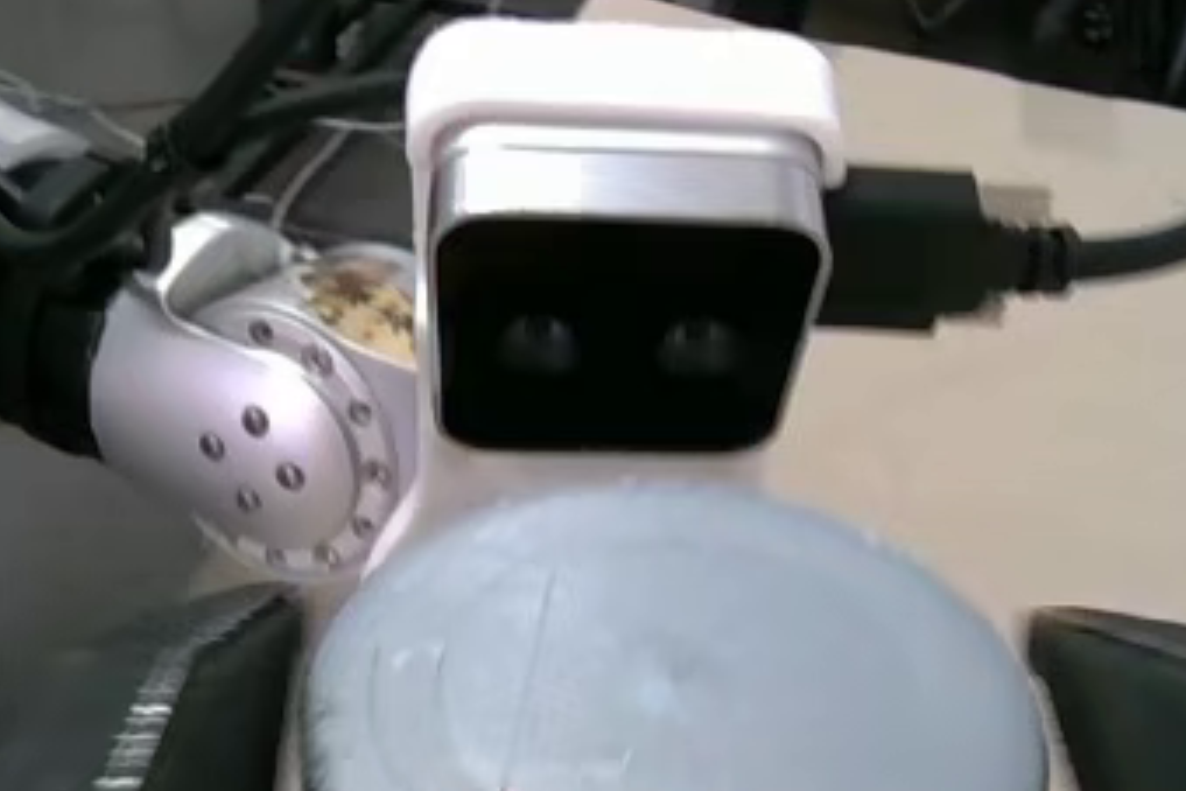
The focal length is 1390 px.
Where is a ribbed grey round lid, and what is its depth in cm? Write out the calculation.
Location: (593, 701)
Endpoints: (309, 787), (1044, 787)
Size in pixels = 1044 - 309 = 735 px
Real size ≈ 4.2 cm
Distance = focal length × real size / size in pixels = 1390 × 4.2 / 735 = 7.9 cm
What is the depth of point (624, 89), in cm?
13.8
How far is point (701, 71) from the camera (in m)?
0.140
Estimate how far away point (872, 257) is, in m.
0.156
